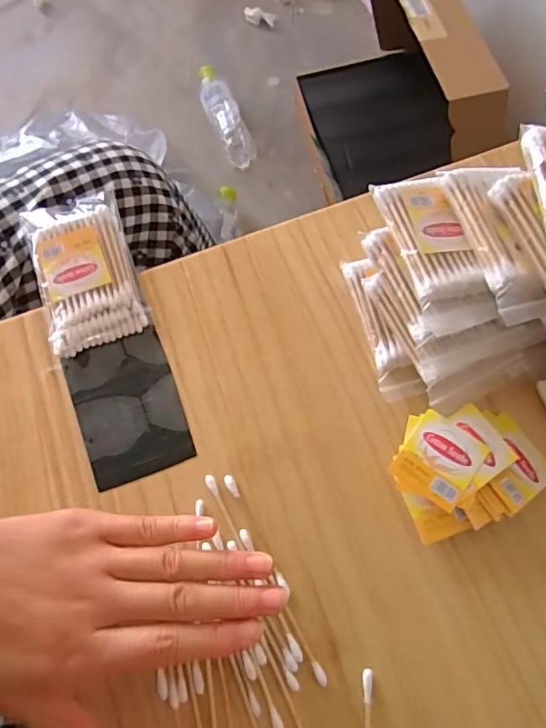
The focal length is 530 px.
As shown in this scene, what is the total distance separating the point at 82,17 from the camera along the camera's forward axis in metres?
1.163

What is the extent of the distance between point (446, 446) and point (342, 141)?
721mm

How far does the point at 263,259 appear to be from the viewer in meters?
0.359

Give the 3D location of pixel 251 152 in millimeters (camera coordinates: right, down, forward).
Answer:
(-41, -401, 1012)

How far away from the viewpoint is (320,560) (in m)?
0.293

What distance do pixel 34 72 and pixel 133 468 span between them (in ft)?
3.728

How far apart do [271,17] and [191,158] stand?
38.4cm

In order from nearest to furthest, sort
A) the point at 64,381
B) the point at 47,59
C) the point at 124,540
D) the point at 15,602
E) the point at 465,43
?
the point at 15,602, the point at 124,540, the point at 64,381, the point at 465,43, the point at 47,59

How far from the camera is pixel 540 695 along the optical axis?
270 mm

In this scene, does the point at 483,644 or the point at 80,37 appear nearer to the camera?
the point at 483,644

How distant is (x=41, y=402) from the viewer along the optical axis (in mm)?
325

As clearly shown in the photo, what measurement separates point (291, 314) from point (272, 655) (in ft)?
0.647

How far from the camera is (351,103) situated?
0.955 meters

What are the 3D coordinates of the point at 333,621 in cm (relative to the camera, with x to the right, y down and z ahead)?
(3.2, 13.7, 28.3)

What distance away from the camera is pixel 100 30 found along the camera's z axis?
1.151 m

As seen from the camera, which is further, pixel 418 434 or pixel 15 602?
pixel 418 434

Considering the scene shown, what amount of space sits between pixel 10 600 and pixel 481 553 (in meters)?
0.239

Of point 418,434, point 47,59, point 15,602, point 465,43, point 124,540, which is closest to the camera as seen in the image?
point 15,602

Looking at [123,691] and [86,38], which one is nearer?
[123,691]

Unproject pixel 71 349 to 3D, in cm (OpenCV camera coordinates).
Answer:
(-12.5, -0.9, 33.0)

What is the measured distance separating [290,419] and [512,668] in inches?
6.83

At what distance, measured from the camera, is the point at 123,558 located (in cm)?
25.8

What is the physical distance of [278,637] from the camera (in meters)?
0.279
